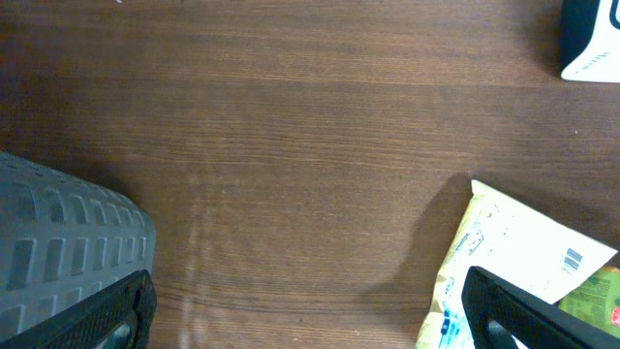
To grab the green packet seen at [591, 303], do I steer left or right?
right
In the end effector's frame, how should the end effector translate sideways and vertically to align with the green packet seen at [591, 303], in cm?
right 25.9 cm, down 16.0 cm
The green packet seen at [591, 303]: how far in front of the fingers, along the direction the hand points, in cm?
13.5 cm
